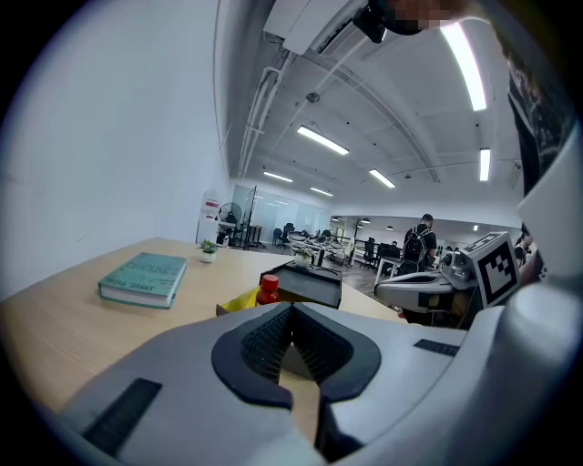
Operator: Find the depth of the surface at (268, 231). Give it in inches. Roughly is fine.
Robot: 220 in
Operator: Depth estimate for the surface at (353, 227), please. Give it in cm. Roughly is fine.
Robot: 569 cm
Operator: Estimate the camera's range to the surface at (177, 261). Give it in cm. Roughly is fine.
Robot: 37 cm
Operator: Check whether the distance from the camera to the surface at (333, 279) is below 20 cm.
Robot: no
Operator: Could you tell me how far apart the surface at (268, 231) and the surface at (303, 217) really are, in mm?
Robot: 1582 mm
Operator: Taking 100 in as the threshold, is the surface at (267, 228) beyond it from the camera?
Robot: yes
